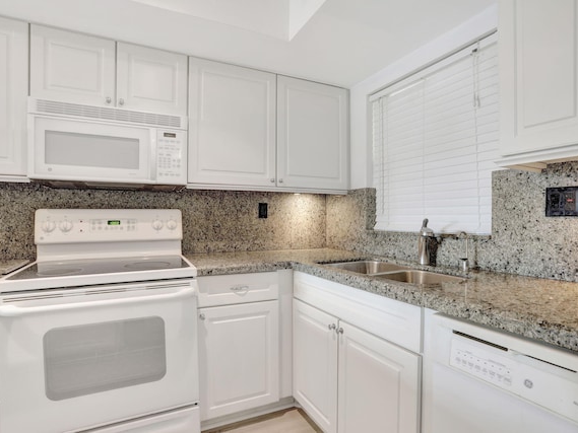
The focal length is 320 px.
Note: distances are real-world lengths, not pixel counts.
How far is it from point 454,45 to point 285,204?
4.74 ft

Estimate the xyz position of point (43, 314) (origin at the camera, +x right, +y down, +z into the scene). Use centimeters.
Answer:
(-100, 40, 132)

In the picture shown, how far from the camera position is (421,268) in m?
1.64

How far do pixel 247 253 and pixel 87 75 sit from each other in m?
1.38

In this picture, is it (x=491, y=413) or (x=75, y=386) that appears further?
(x=75, y=386)

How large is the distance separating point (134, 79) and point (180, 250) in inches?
39.9

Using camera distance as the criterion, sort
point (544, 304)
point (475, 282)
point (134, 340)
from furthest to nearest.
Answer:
1. point (134, 340)
2. point (475, 282)
3. point (544, 304)

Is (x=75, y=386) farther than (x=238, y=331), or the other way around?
(x=238, y=331)

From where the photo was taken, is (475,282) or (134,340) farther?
(134,340)

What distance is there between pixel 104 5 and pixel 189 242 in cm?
135

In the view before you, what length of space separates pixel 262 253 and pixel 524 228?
152cm

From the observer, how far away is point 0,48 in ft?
5.04

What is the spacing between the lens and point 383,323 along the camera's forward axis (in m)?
1.21

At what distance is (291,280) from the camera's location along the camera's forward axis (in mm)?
1872

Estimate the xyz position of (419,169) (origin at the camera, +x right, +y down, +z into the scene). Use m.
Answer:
(0.76, -0.27, 1.89)

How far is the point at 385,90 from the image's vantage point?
6.88 ft

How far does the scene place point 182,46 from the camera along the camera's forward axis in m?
1.78

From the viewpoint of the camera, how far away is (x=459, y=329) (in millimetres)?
922

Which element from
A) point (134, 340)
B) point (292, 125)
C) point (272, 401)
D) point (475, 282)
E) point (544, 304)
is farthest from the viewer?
point (292, 125)

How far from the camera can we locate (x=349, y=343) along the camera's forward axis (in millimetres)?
1394

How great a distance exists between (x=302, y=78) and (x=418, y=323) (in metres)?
1.75

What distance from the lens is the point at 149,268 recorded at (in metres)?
1.59

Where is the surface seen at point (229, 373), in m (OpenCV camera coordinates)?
(-0.32, 0.84, 1.72)
